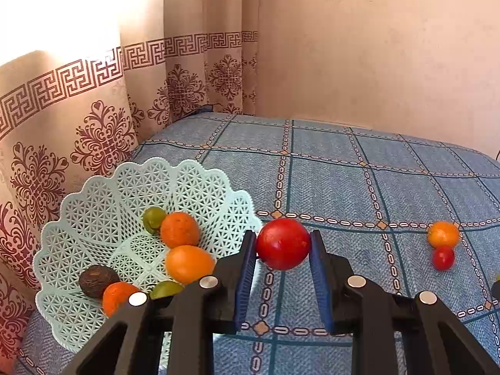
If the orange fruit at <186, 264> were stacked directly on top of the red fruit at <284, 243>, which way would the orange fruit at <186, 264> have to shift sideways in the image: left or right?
right

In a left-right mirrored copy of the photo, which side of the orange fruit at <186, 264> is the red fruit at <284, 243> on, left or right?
left

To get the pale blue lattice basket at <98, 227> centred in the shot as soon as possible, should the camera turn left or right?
left

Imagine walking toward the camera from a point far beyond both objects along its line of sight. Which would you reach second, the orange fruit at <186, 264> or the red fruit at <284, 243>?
the red fruit

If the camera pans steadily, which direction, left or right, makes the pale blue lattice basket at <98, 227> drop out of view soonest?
right

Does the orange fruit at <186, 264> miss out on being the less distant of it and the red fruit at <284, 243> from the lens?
yes

